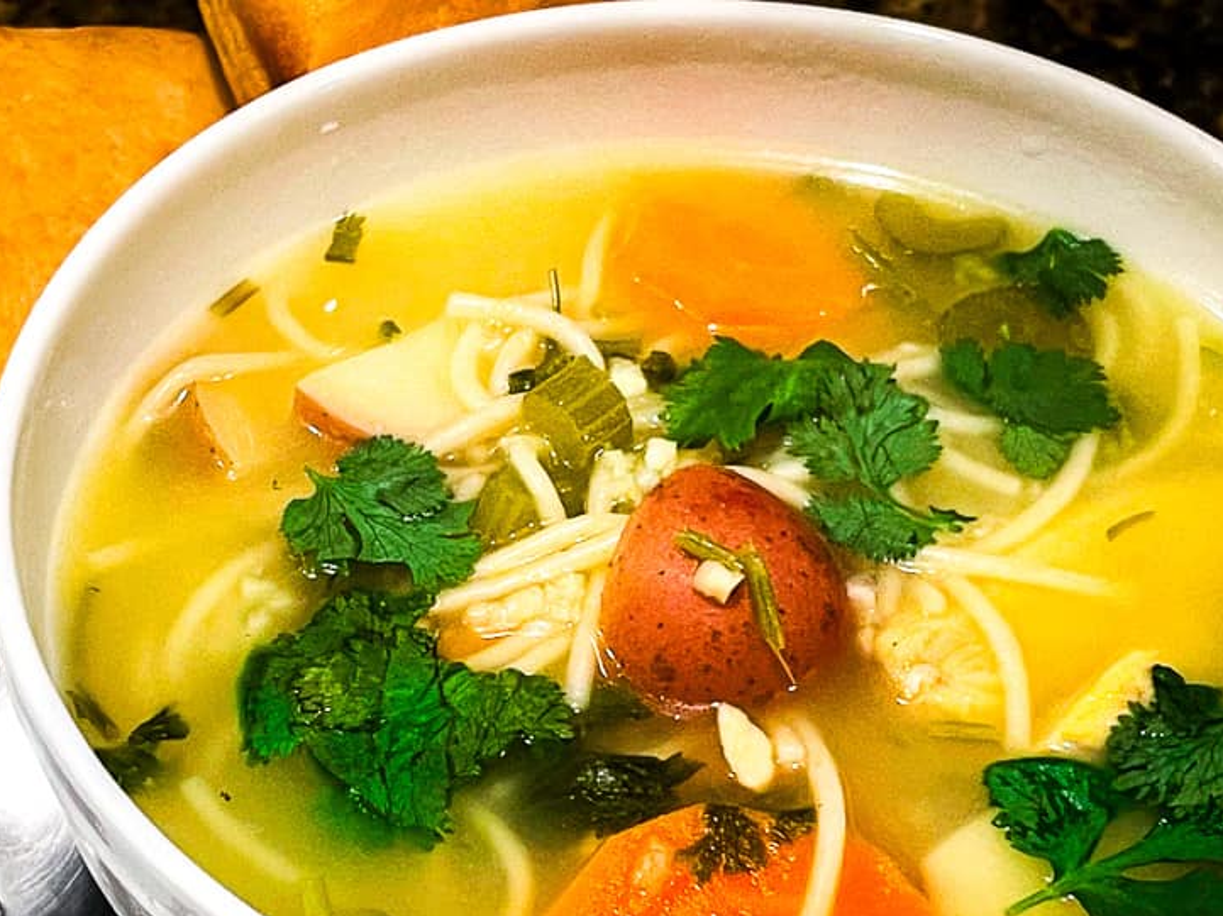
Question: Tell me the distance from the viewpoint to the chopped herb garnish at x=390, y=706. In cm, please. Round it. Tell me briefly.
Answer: The camera sees the chopped herb garnish at x=390, y=706 at a depth of 29 cm.

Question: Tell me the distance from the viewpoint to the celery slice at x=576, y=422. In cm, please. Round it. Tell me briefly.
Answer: The camera sees the celery slice at x=576, y=422 at a depth of 33 cm.

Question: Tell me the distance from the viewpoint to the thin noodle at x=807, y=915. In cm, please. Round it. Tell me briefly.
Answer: The camera sees the thin noodle at x=807, y=915 at a depth of 28 cm.

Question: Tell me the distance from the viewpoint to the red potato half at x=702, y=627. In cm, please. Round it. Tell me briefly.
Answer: The camera sees the red potato half at x=702, y=627 at a depth of 30 cm.

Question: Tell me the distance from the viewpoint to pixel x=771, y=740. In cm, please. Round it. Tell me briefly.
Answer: The camera sees pixel x=771, y=740 at a depth of 30 cm.

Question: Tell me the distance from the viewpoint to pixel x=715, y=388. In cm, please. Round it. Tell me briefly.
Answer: The camera sees pixel x=715, y=388 at a depth of 33 cm.

